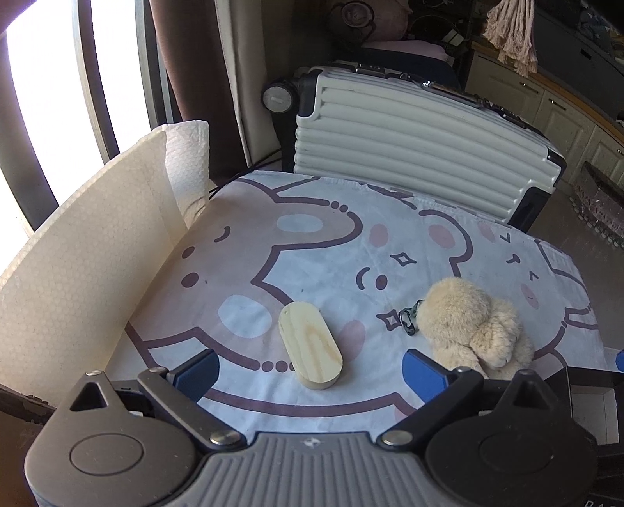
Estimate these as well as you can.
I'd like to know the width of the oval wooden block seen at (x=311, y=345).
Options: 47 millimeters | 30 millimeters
47 millimeters
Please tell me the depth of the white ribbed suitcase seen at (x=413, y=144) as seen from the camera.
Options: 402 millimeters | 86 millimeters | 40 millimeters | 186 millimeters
402 millimeters
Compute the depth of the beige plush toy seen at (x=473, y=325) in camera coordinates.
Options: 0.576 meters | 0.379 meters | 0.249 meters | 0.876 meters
0.249 meters
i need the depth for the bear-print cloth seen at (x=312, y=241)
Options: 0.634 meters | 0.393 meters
0.393 meters
